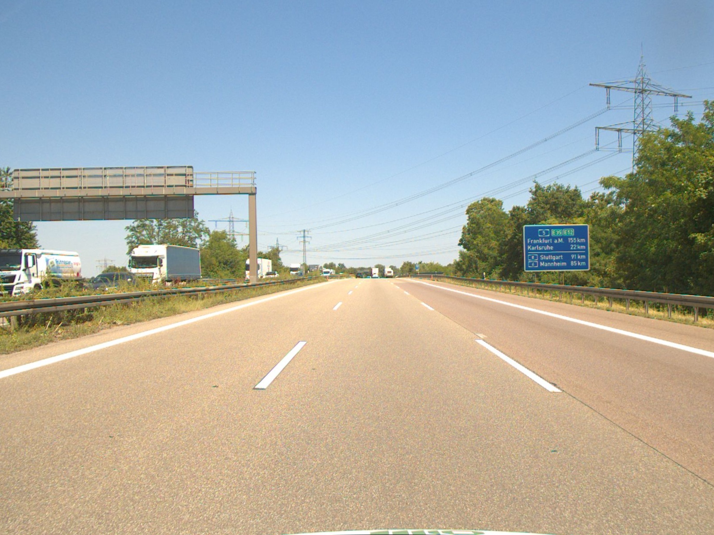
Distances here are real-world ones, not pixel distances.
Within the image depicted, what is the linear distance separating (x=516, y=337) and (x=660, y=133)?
1014 inches

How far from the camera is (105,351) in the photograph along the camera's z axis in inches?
531

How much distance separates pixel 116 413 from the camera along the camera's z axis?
300 inches

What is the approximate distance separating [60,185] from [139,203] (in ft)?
18.5

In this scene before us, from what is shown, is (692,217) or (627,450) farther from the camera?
(692,217)

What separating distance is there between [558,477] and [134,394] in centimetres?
553

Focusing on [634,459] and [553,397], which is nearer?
[634,459]

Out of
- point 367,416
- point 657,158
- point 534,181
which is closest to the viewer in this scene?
point 367,416

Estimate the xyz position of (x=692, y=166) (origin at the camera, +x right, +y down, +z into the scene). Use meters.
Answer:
(14.58, -4.16, 30.65)

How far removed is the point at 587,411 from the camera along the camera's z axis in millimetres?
7621

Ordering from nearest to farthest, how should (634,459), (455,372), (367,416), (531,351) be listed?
(634,459), (367,416), (455,372), (531,351)

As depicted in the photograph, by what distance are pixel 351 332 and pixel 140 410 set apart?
9628 millimetres

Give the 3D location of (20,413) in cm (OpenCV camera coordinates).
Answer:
(-352, 147, 774)

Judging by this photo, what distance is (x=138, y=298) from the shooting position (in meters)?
24.2

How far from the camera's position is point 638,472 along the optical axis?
5.35m

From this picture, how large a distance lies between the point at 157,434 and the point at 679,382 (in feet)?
22.3

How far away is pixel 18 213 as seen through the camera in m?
60.8

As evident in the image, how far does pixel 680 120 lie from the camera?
32.3 meters

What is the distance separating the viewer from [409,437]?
656 centimetres

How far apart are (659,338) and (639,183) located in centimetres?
2325

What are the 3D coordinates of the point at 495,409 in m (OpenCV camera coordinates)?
(1.53, 1.50, 7.92)

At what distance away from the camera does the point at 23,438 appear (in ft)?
21.9

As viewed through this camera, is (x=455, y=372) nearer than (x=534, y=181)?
Yes
